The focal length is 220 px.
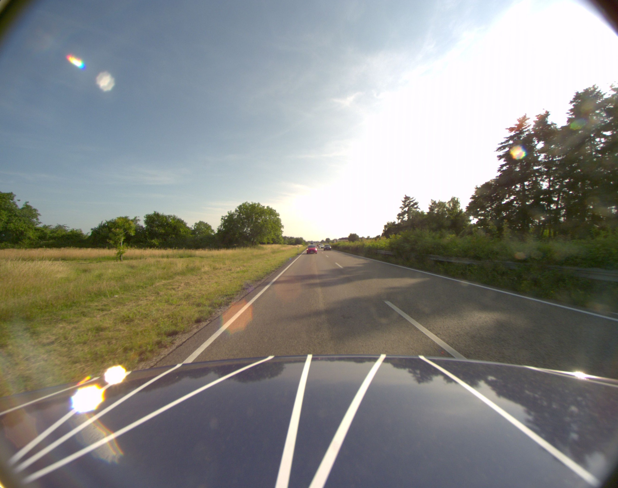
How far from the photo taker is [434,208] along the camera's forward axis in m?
49.8

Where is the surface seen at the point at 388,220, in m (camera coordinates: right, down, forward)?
(26.18, -8.60, 72.89)

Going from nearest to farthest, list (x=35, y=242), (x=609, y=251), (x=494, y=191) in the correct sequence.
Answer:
(x=609, y=251) → (x=494, y=191) → (x=35, y=242)

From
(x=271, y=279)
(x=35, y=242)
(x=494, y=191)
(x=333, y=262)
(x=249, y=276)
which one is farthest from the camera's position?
(x=35, y=242)

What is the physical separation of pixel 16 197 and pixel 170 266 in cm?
5617

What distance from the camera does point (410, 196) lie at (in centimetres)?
6353

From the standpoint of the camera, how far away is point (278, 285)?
9.20 metres

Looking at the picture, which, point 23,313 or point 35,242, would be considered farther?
point 35,242

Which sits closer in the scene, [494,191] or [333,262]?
[333,262]

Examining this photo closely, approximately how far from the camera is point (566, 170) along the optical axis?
21692mm

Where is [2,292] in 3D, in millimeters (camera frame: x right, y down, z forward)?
(-9795, 1457, 6903)

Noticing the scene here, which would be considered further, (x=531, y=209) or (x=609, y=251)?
(x=531, y=209)

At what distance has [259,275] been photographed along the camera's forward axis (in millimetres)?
11581

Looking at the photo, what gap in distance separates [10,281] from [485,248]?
59.5ft

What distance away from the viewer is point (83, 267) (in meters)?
15.3

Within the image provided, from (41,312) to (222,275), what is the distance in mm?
7317

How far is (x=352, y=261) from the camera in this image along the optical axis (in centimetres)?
1862

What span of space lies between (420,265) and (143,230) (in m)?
47.8

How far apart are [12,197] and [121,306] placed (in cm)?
6272

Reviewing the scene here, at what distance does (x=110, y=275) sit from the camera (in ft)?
34.7

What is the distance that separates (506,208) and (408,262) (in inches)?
959

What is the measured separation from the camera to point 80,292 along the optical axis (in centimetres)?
714

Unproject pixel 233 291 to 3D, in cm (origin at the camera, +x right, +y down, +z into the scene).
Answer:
(-291, 168, 817)
